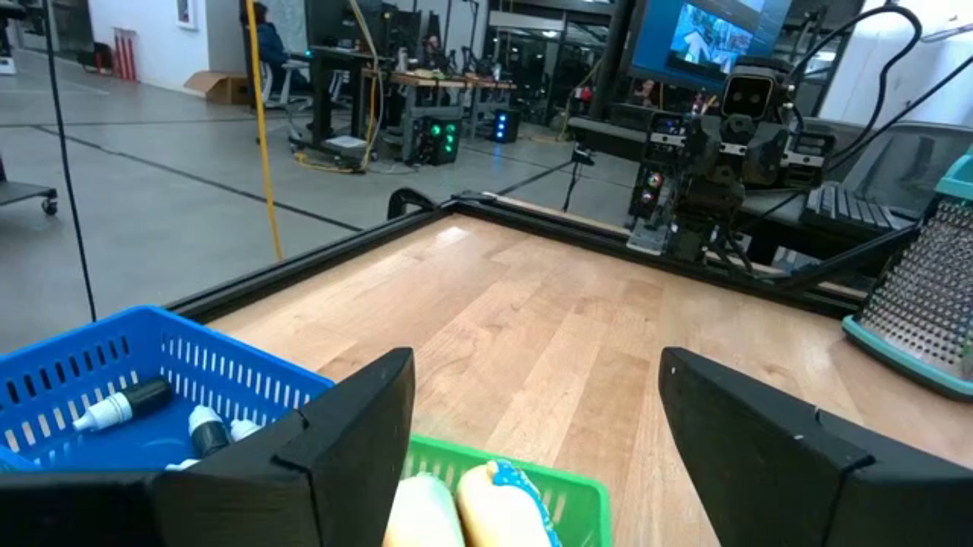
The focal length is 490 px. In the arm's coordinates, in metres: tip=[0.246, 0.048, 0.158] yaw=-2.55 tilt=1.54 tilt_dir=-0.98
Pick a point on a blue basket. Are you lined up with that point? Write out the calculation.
Blue basket: pixel (122, 388)
Where the gripper would land if it went straight down: below the image
Error right in the image ≈ -0.215 m
Error up in the image ≈ 0.157 m
Image right, in the arm's axes = (cos(yaw), sin(yaw)) = (cos(-2.55), sin(-2.55)) = (-0.830, -0.558)
Image up, in the arm's axes = (-sin(yaw), cos(yaw)) = (0.558, -0.830)
Move = error right * image right + error up * image up = -0.215 * (-0.830, -0.558) + 0.157 * (0.558, -0.830) = (0.266, -0.010) m
Goal = tip + move = (0.246, 0.048) + (0.266, -0.010) = (0.512, 0.038) m
Distance to move = sqrt(0.266^2 + (-0.010)^2) = 0.266 m
Lined up (within 0.02 m)? 0.266 >= 0.02, so no
